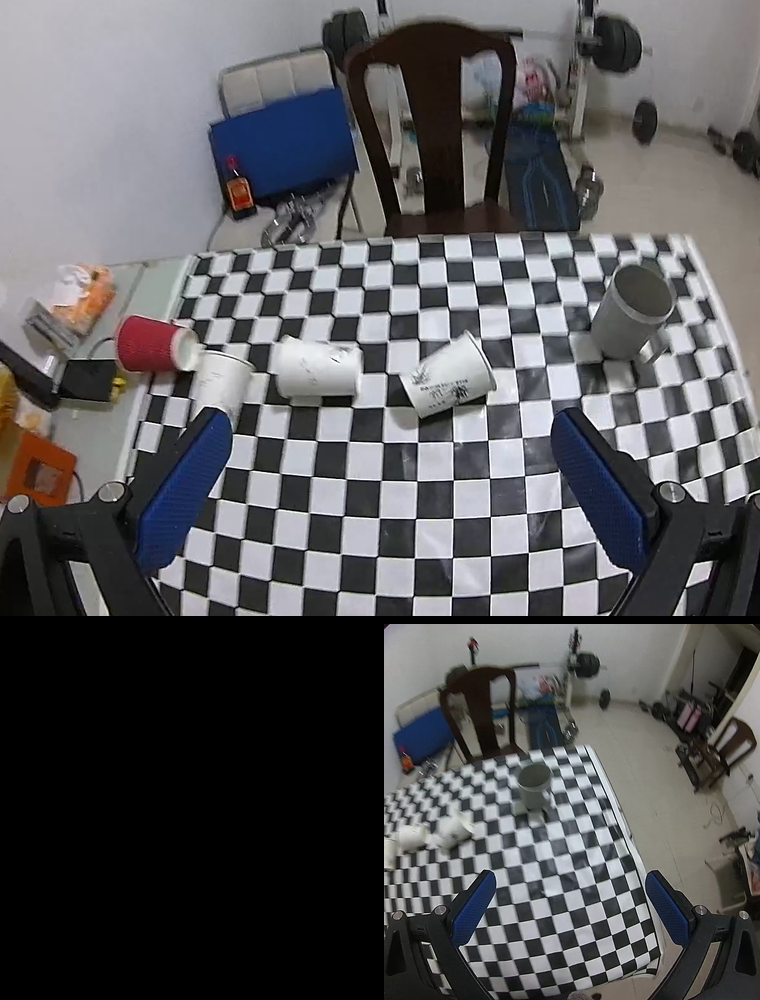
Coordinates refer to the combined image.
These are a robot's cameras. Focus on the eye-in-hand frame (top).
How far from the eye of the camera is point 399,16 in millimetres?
1594

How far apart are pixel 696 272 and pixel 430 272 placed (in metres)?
0.44

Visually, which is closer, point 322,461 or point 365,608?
point 365,608

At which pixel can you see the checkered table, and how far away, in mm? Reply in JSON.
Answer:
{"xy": [387, 498], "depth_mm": 378}

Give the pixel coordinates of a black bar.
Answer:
[1, 357]

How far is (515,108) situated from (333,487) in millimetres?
1817

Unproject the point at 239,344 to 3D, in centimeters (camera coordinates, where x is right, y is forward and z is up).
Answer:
(-19.6, 52.0, -5.1)

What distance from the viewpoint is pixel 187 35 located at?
81.8 cm

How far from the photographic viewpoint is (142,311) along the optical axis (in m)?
0.59

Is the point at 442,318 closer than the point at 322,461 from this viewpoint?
No

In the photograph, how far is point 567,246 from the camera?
0.53 meters

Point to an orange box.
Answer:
[35, 473]

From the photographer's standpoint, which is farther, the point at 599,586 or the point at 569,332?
the point at 569,332

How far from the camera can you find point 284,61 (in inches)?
39.82

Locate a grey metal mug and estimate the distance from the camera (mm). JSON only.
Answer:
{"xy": [631, 315], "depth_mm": 353}

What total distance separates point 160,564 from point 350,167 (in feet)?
3.94

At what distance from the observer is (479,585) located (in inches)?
12.12

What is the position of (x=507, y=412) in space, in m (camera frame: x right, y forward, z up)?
(0.143, 0.411, -0.119)

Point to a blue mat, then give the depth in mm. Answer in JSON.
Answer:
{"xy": [282, 141], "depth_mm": 1091}

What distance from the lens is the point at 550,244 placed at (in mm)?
537

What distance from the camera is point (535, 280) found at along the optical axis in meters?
0.51

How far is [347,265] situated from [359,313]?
89 millimetres

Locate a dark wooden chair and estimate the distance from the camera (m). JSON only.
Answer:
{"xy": [437, 121], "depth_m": 0.886}
